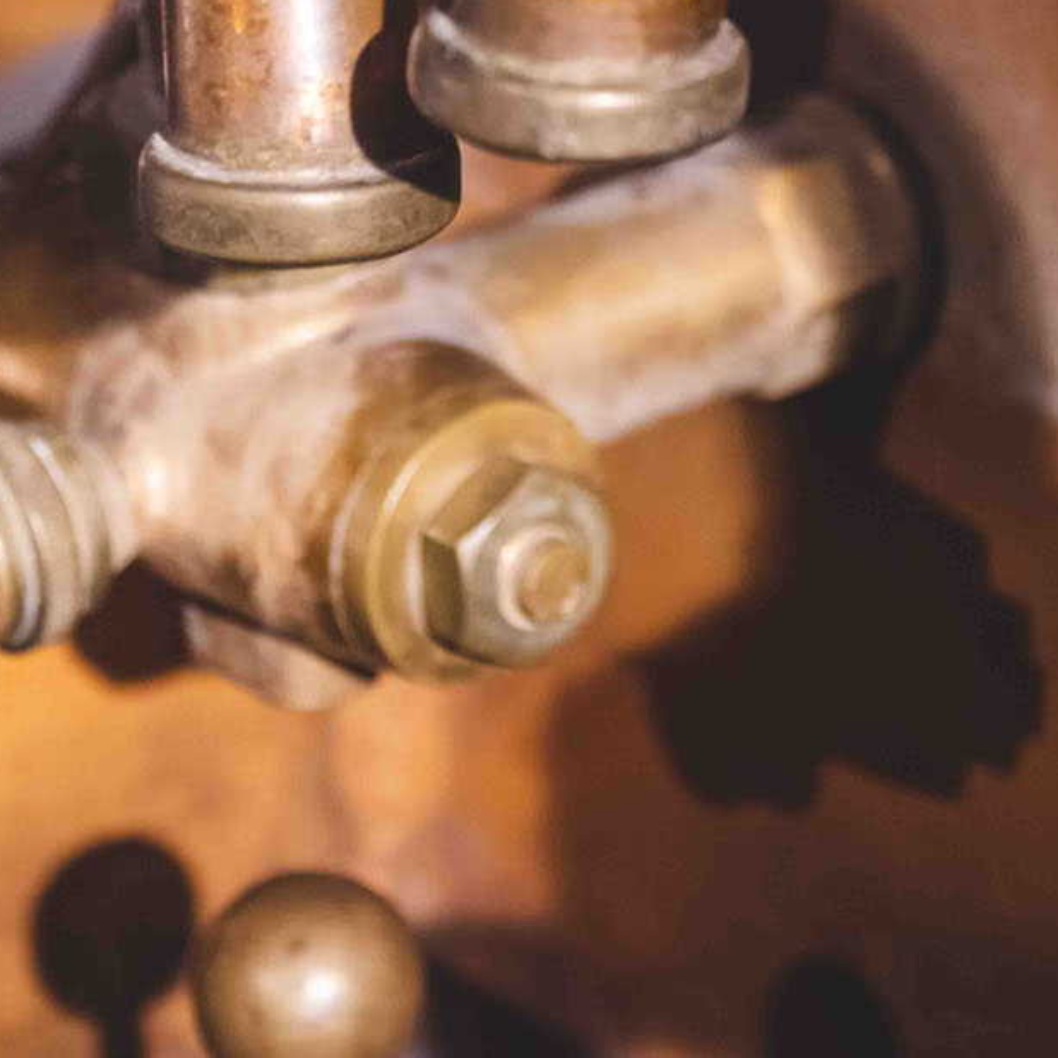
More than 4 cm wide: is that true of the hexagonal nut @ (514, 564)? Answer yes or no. no
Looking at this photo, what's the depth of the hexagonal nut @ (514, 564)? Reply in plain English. Seen from the camera, the hexagonal nut @ (514, 564) lies at a depth of 34.5 cm.
